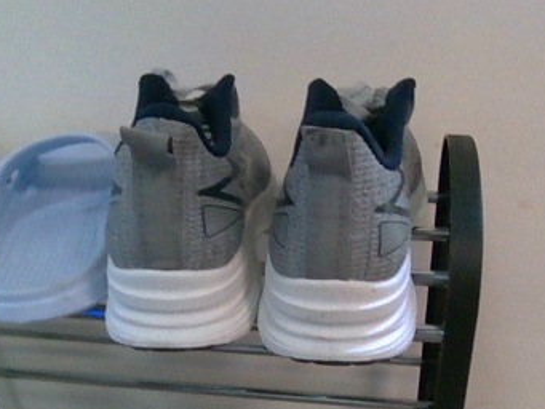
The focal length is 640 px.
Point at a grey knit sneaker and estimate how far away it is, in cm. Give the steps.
Pixel: (339, 296)
Opposite edges: (276, 214), (411, 224)
Span in the image = sqrt((411 - 276)^2 + (224 - 214)^2) = 135 px
Real span: about 6.5 cm
Distance = focal length * real span / span in the image = 640 * 6.5 / 135 = 30.8 cm
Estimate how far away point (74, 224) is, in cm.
39.7
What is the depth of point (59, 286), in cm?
34.3
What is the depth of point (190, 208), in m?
0.301
